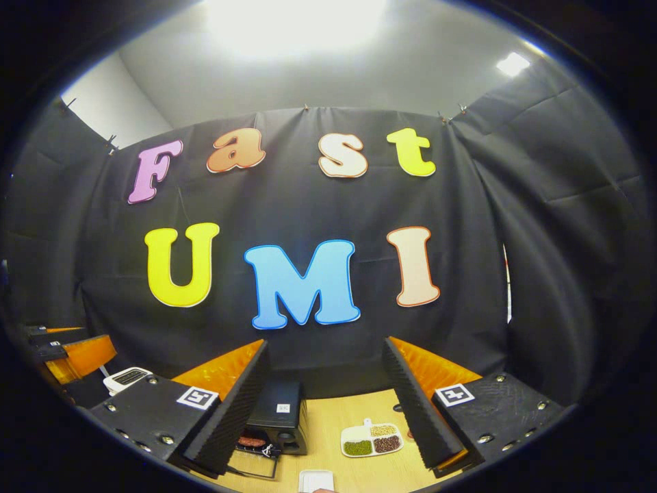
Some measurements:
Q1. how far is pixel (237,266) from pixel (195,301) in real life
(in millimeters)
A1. I get 197 mm.

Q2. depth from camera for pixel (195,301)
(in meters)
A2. 0.585 m, roughly.

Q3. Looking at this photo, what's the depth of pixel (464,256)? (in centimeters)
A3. Maybe 69.9 cm.

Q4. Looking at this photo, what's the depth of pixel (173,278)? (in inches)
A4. Approximately 23.2 in.

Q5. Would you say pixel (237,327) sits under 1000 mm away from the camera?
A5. Yep.

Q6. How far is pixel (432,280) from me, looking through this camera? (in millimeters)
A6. Roughly 689 mm.

